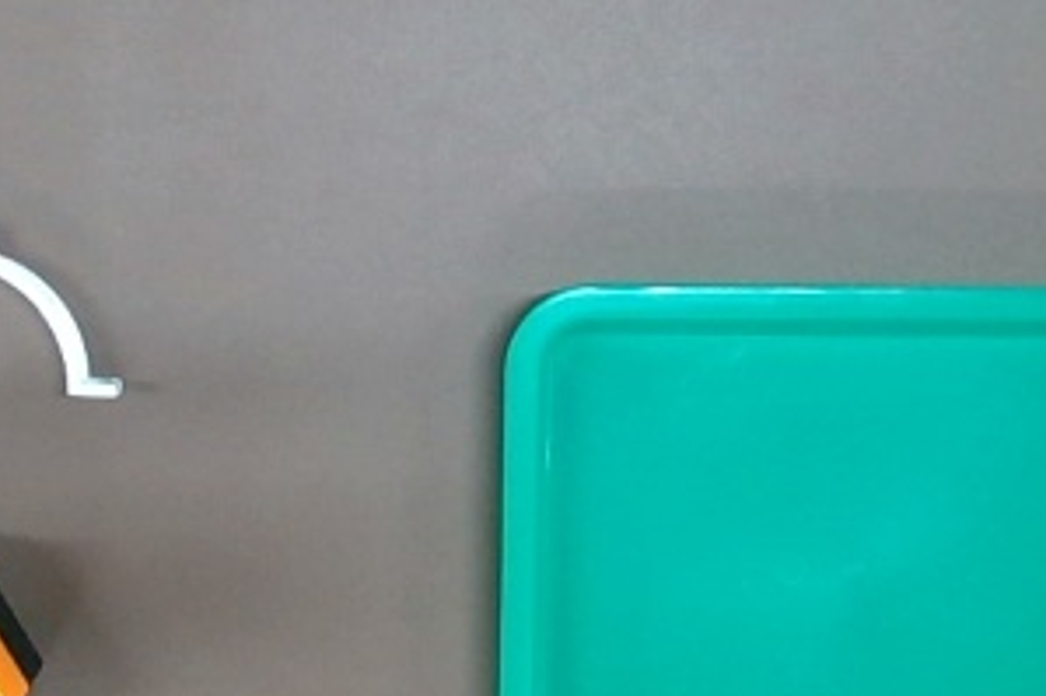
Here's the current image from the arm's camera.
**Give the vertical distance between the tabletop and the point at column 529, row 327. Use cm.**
2.7 cm

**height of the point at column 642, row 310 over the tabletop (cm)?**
2.4 cm

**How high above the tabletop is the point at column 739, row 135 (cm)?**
0.0 cm

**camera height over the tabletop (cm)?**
60.8 cm

